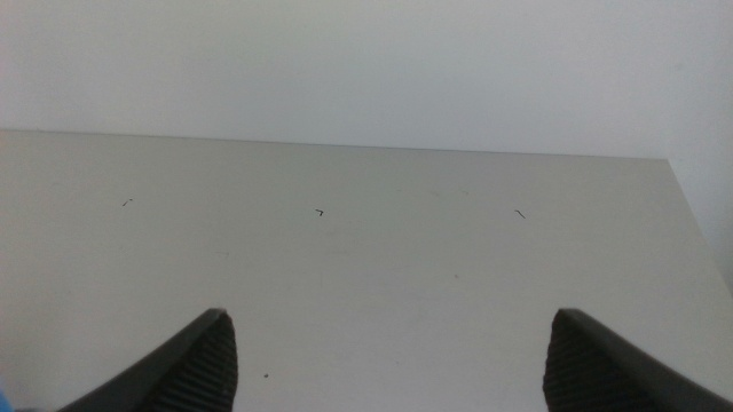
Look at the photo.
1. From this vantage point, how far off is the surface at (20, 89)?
That's 720 millimeters.
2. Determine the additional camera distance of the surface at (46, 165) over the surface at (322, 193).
Depth difference is 92 millimeters.
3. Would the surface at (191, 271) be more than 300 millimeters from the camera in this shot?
Yes.
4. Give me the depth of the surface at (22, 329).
456 millimeters or so.
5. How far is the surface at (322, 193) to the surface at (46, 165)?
The distance is about 381 millimeters.
